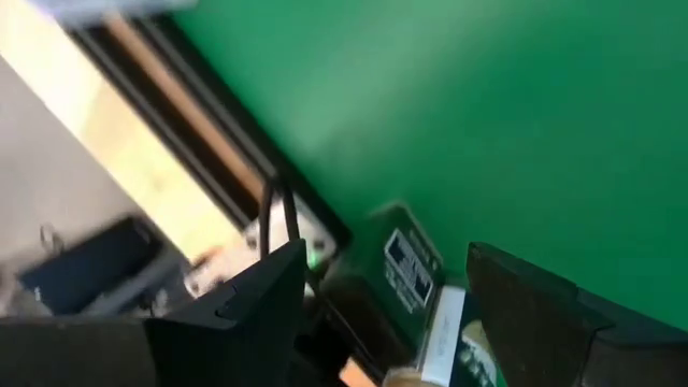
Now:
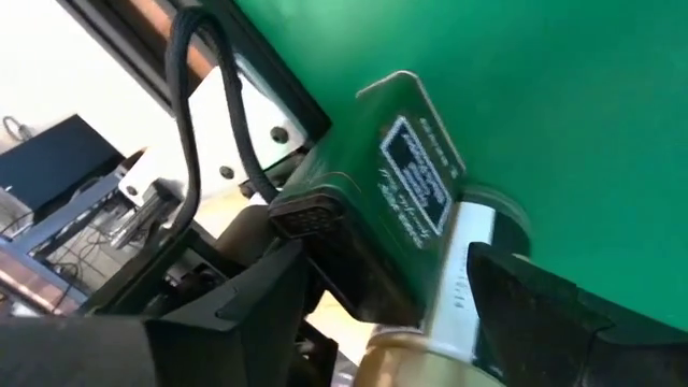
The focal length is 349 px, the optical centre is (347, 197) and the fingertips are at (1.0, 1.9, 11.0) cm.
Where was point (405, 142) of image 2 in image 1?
[400, 246]
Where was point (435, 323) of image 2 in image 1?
[425, 365]
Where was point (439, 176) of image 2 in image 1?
[423, 267]
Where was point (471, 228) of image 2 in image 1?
[449, 303]
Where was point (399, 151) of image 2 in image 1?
[396, 252]
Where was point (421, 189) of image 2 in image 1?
[411, 275]
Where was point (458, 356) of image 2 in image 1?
[441, 384]
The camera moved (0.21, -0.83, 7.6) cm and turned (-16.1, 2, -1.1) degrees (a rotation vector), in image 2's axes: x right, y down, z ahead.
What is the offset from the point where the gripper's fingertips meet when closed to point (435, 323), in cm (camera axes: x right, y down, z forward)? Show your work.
Match in image 1: (425, 365)
Lens distortion: small
Without the rotation = (425, 365) rotated by (16.1, -2, 1.1) degrees = (404, 257)
Disparity in y = 257 - 323 = -66 px
Pixels from centre = 257 - 197 = 60 px
Depth = (focal length × move down - pixels from centre × move ahead) / disparity = (349 × (-0.83) - 60 × 7.6) / (-66) = (-289.67 - 456) / (-66) = -745.67 / (-66) = 11.3 cm
Right of the camera = (x - centre x) × depth / focal length = (435 - 347) × 11.3 / 349 = 2.8 cm
Down from the camera = (y - centre y) × depth / focal length = (323 - 197) × 11.3 / 349 = 4.1 cm
From the fingertips = (right, down, depth) - fingertips = (2.8, 4.1, 11.3) - (1.0, 1.9, 11.0) = (1.8, 2.2, 0.3) cm
Between the fingers? no
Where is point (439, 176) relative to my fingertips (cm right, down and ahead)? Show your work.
Match in image 1: (423, 267)
Lens distortion: small
Without the rotation = (423, 267) rotated by (16.1, -2, 1.1) degrees = (409, 169)
Disparity in x = 409 - 439 = -30 px
Pixels from centre = 409 - 347 = 62 px
Depth = (focal length × move right - pixels from centre × move ahead) / disparity = (349 × 0.21 - 62 × 7.6) / (-30) = (73.29 - 471.2) / (-30) = -397.91 / (-30) = 13.3 cm
Right of the camera = (x - centre x) × depth / focal length = (439 - 347) × 13.3 / 349 = 3.5 cm
Down from the camera = (y - centre y) × depth / focal length = (176 - 197) × 13.3 / 349 = -0.8 cm
From the fingertips = (right, down, depth) - fingertips = (3.5, -0.8, 13.3) - (1.0, 1.9, 11.0) = (2.5, -2.7, 2.3) cm
Between the fingers? no
